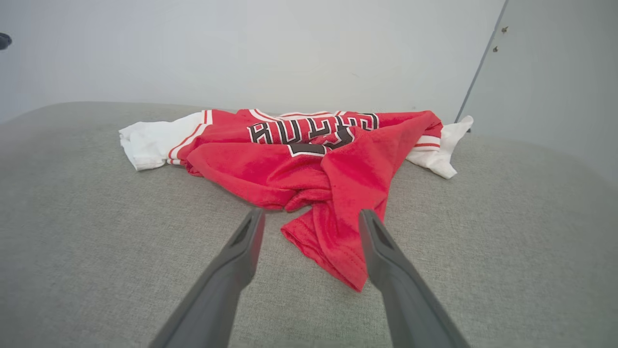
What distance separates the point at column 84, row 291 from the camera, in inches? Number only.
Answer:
7
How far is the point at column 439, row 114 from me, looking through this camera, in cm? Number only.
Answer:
56
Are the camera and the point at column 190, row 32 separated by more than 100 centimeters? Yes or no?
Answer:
No.
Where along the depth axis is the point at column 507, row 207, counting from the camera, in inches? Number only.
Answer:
10
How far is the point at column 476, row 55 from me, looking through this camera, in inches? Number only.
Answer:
18
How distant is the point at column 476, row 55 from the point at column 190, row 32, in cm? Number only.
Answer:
61
